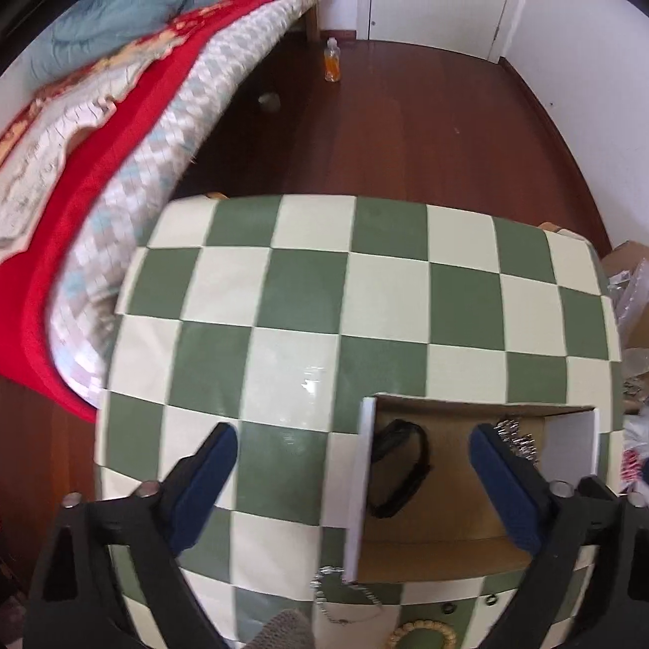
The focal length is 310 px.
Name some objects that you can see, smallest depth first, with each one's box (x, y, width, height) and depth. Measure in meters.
silver metal chain: [310, 566, 73, 60]; 0.194 m
black wristband: [367, 419, 65, 99]; 0.209 m
open cardboard box: [343, 394, 256, 189]; 0.215 m
silver metal chain: [495, 419, 43, 45]; 0.227 m

